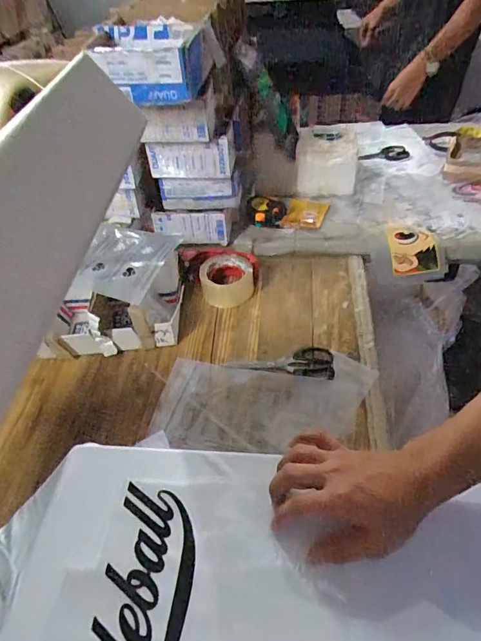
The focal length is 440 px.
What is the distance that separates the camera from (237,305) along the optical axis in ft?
2.763

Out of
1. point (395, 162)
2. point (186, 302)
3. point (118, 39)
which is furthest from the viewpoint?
point (395, 162)

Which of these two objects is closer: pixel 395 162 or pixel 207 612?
pixel 207 612

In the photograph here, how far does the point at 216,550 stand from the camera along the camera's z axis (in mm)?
421

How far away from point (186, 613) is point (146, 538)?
0.076 metres

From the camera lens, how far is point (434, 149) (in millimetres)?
1237

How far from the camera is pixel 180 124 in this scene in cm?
71.6

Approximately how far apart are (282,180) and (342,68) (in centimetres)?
122.1

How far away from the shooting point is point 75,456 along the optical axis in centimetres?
50.7

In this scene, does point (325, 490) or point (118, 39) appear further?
point (118, 39)

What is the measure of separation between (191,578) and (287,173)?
0.863 metres

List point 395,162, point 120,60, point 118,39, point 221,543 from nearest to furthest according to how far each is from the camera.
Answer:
point 221,543, point 120,60, point 118,39, point 395,162

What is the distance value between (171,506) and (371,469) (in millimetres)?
204

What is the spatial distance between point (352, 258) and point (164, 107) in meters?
0.464

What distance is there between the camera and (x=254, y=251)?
3.090ft

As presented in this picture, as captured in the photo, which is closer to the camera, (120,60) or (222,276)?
(120,60)

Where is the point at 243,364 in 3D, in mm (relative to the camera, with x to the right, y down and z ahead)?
(5, 72, 728)

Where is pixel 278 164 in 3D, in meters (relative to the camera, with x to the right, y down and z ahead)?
(0.086, -0.357, 1.001)

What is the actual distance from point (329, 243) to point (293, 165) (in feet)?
0.737

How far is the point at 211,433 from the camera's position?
65.5 centimetres

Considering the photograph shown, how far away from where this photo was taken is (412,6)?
1.411 metres

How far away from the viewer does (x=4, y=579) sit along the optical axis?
0.441 m

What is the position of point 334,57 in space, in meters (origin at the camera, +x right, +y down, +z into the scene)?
(0.402, -1.119, 1.861)
